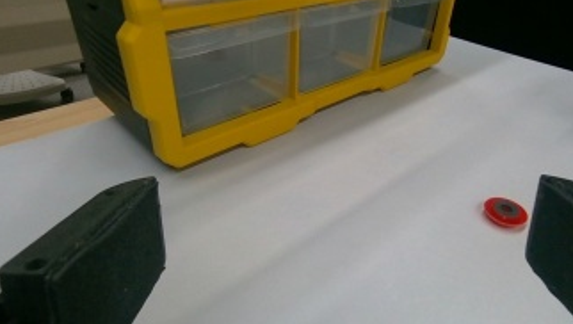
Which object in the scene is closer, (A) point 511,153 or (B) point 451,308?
(B) point 451,308

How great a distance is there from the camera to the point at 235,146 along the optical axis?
0.341 m

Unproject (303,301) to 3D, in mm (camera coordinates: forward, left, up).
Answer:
(211, -9, -77)

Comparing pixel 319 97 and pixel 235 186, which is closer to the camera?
pixel 235 186

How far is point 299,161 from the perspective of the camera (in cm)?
32.4

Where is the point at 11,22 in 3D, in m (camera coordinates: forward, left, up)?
(1.149, 0.793, 0.404)

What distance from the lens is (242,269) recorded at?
229 millimetres

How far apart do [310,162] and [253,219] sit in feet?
0.268

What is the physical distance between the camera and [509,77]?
1.623ft

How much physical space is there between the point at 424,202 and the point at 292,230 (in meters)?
0.103

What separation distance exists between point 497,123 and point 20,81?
6.062 ft

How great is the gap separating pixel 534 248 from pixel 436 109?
35.3 cm

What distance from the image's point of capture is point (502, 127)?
0.381 m

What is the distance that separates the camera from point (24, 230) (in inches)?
9.99

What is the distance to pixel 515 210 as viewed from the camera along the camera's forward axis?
266 mm

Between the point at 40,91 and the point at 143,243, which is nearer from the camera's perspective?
the point at 143,243

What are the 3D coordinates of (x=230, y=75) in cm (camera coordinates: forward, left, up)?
(30.9, 4.4, 6.8)

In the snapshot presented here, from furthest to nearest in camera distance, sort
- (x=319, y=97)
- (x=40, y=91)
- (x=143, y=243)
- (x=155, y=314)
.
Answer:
(x=40, y=91), (x=319, y=97), (x=155, y=314), (x=143, y=243)

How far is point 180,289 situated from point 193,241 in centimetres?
3.7

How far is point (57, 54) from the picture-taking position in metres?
1.259

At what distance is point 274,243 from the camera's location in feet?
0.813

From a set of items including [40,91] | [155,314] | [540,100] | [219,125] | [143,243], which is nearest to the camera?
[143,243]

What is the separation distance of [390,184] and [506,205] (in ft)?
0.275
